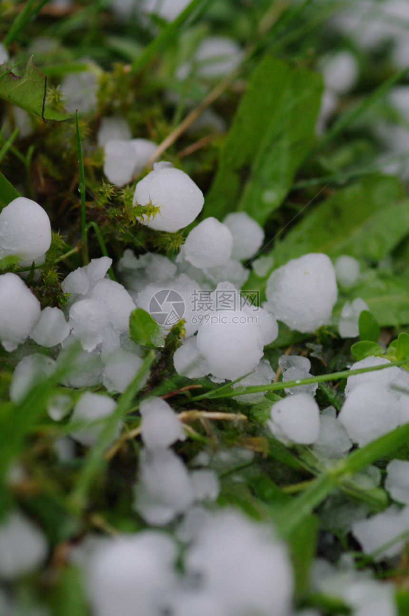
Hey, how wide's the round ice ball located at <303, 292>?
About 0.4 inches.

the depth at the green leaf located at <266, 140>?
About 4.1 inches.

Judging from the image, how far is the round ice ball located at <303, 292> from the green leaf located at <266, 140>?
About 1.3 inches.

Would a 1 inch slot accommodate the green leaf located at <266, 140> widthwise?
Yes.

